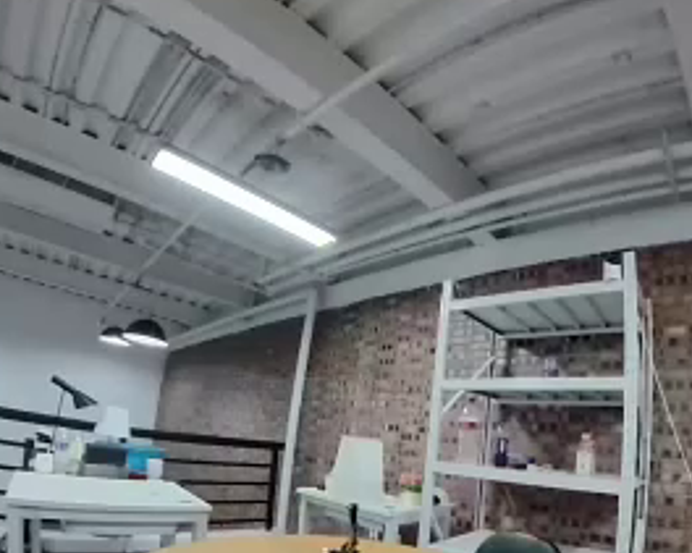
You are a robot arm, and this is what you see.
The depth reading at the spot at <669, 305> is 1.7 metres.
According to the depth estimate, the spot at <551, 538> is 1.7 metres from the camera.
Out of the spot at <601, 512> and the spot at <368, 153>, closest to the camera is the spot at <601, 512>.
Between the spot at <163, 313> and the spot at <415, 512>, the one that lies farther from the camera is the spot at <163, 313>.
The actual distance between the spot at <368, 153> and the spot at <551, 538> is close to 2.5 metres.
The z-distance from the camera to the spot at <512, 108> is 2.2 metres.
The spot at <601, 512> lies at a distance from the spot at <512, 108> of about 2.4 metres.
